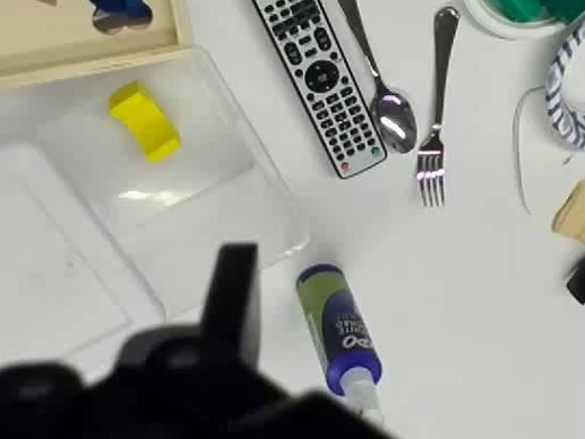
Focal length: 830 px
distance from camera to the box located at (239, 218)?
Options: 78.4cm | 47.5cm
78.4cm
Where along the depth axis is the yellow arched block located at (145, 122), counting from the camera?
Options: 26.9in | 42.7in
26.9in
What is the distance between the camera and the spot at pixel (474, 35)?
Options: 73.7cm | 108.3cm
73.7cm
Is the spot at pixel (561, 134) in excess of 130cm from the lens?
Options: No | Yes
No
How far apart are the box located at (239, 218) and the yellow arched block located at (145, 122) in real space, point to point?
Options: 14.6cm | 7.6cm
14.6cm
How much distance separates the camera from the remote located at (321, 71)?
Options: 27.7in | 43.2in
27.7in
